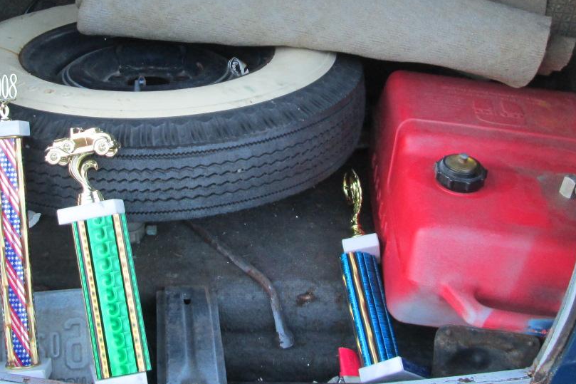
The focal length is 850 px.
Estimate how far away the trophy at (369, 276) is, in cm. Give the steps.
Endpoints: (349, 170), (418, 378)
True size ~ 35.8 cm
Size in pixels = sqrt((418 - 349)**2 + (378 - 170)**2) = 219 px
Depth = focal length * true size / size in pixels = 850 * 35.8 / 219 = 138.9 cm
